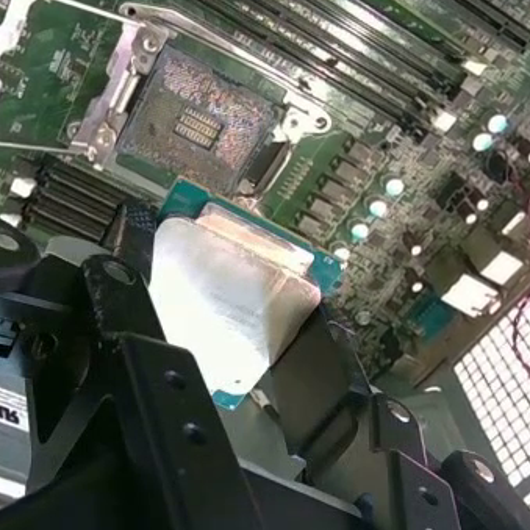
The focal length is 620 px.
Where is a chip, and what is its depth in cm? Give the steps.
Position in the image: (199, 125)
Edge pixels: (141, 98), (255, 156)
Size in the image = √((255 - 141)² + (156 - 98)²) = 128 px
Real size ≈ 5.7 cm
Distance = focal length · real size / size in the image = 620 · 5.7 / 128 = 27.6 cm
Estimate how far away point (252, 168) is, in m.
0.29
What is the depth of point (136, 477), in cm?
7.5
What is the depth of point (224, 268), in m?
0.14
